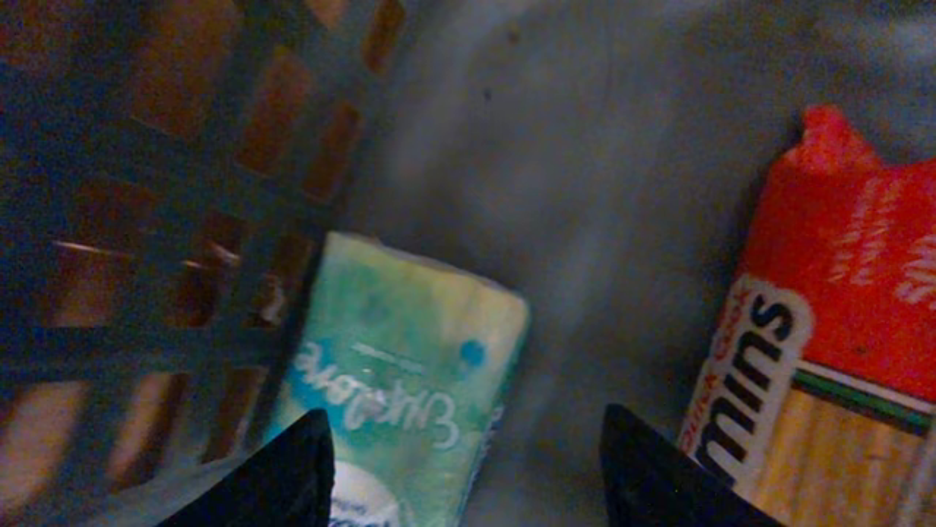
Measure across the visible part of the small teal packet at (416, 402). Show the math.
Real size ~ 5.4 cm
Opposite edges: (291, 363), (491, 426)
Size in pixels = sqrt((491 - 291)**2 + (426 - 363)**2) = 210 px
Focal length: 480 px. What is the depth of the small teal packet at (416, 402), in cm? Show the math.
Depth = focal length * real size / size in pixels = 480 * 5.4 / 210 = 12.3 cm
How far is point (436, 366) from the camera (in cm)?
11.6
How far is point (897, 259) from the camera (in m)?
0.076
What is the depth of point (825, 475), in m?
0.075
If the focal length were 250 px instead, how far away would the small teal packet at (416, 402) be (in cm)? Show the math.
Depth = focal length * real size / size in pixels = 250 * 5.4 / 210 = 6.4 cm
